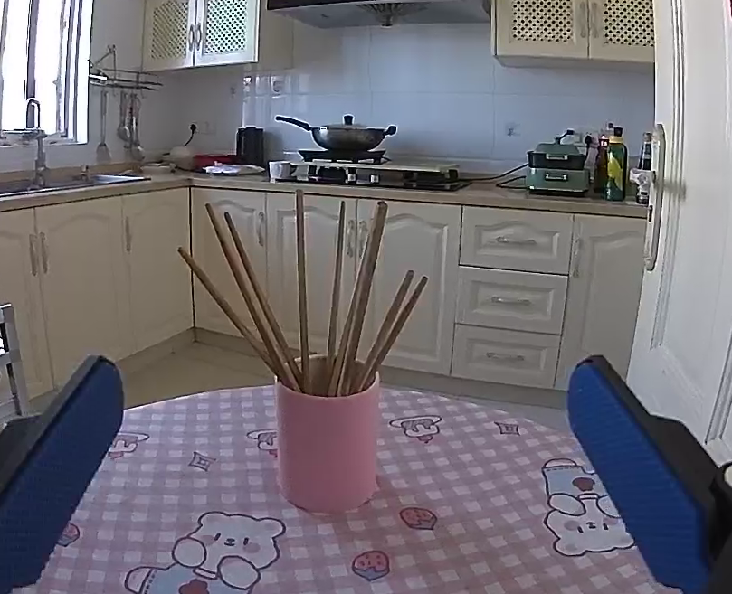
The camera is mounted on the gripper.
Query: Not the pixel distance, the real one: how far is the spot at (117,117) from the spot at (179,135)?
(A) 0.5 metres
(B) 0.9 metres
Result: A
Query: Not the pixel distance, the real one: how far is the spot at (541,180) from the spot at (175,264)?
(A) 2.4 metres
(B) 1.6 metres
Result: B
Query: Not the pixel distance, the real one: how far is the spot at (126,495) from the spot at (506,320)?
(A) 1.7 metres
(B) 3.5 metres
(C) 7.2 metres
Result: A
Query: How much distance separates the camera from the spot at (506,320)?
(A) 2.0 metres
(B) 1.1 metres
Result: A
Query: Distance from camera: which is greater, the spot at (179,135) or the spot at (117,117)?
(A) the spot at (179,135)
(B) the spot at (117,117)
Result: A
